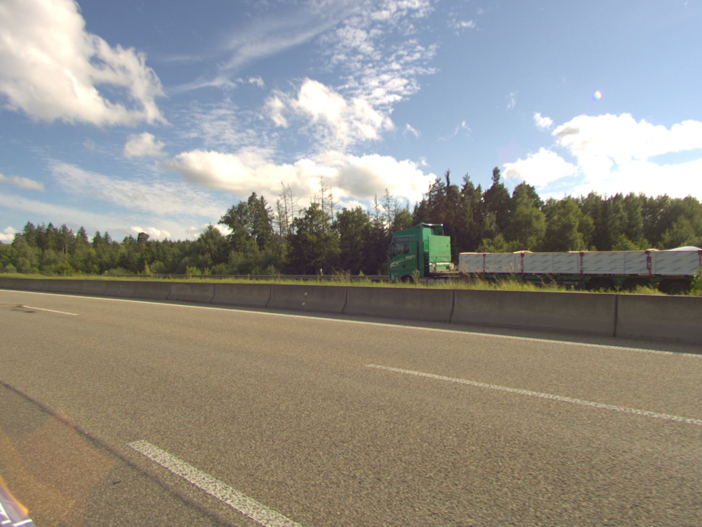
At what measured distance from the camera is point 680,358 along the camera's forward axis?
682 cm

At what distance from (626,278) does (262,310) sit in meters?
14.9

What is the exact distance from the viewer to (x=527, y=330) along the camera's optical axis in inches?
380

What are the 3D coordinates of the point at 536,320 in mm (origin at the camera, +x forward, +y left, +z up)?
(9741, -3997, -1199)

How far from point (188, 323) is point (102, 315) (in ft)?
14.5

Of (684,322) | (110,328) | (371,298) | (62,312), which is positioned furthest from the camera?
(62,312)

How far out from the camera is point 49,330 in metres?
10.9

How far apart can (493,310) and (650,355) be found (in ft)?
12.3

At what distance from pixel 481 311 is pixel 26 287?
36.1m

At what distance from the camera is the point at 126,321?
40.5 ft

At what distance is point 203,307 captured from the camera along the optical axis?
16571 millimetres

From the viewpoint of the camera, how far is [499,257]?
2202cm

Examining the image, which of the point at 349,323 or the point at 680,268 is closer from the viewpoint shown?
the point at 349,323

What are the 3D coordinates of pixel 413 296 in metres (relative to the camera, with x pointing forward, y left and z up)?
(11.88, -1.64, -0.86)

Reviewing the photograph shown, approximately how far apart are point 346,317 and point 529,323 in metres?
5.05

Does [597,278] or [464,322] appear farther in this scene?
[597,278]

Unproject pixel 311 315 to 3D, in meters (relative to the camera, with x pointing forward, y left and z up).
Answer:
(13.28, 1.17, -1.49)

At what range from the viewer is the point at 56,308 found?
56.0ft

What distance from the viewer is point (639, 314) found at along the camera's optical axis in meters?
8.63

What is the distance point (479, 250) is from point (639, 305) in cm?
1671

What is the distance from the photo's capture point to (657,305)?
851 centimetres

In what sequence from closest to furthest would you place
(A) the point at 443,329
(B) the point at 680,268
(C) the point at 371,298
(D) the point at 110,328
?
1. (A) the point at 443,329
2. (D) the point at 110,328
3. (C) the point at 371,298
4. (B) the point at 680,268

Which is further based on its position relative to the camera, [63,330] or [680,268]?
[680,268]
